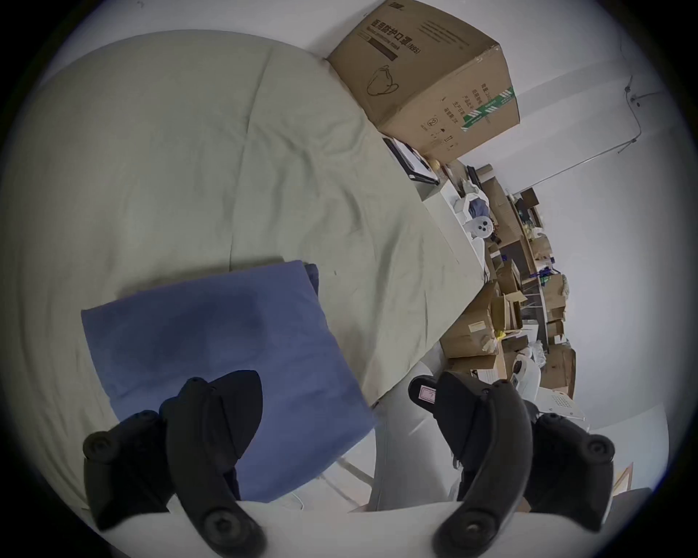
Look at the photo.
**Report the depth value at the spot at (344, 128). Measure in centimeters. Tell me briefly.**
The z-distance from the camera to the spot at (344, 128) is 39.9cm.

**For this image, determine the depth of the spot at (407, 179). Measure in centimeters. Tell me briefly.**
From the lens, the spot at (407, 179) is about 51.7cm away.

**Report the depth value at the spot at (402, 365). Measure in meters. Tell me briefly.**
From the viewpoint of this photo, the spot at (402, 365) is 0.301m away.

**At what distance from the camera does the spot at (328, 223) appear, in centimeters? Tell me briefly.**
The spot at (328, 223) sits 28.4cm from the camera.

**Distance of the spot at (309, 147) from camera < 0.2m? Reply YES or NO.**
NO

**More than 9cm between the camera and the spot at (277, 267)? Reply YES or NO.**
YES

